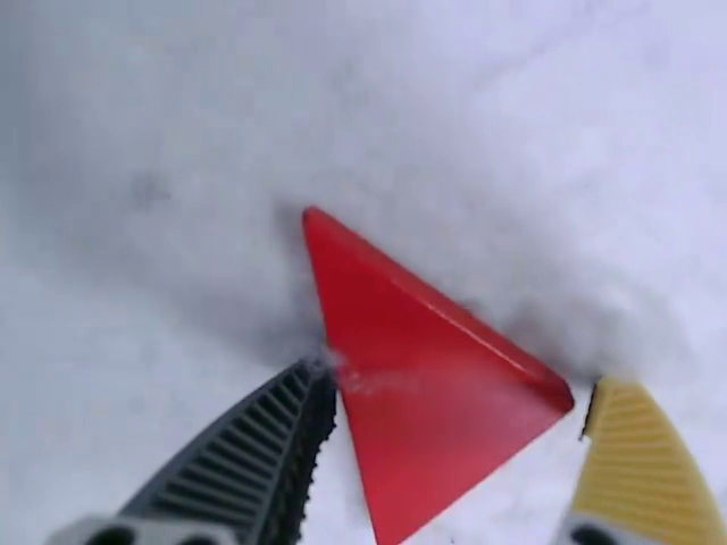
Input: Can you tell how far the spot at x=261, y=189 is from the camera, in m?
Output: It's about 0.101 metres away.
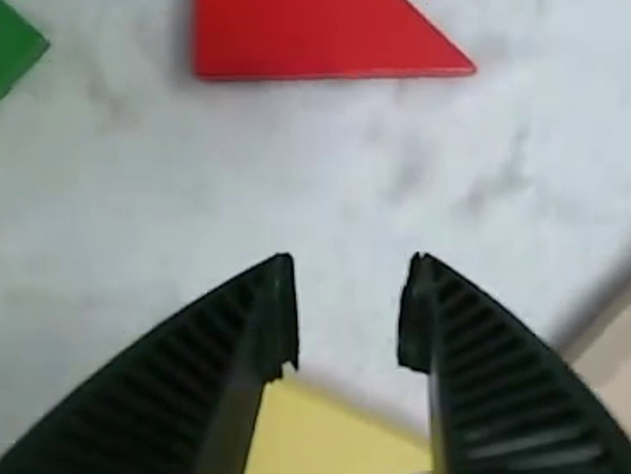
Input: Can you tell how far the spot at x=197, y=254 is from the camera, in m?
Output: It's about 0.194 metres away.
